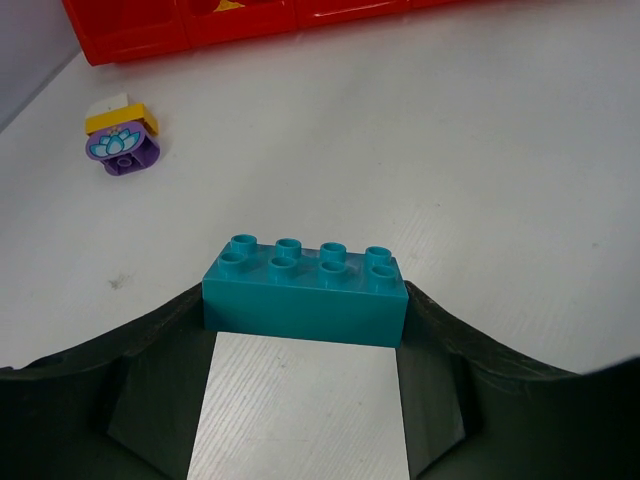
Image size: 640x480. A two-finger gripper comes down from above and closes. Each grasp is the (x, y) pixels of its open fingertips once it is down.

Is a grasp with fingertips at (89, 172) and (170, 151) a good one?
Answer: Yes

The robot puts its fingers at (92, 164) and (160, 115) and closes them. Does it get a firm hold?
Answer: Yes

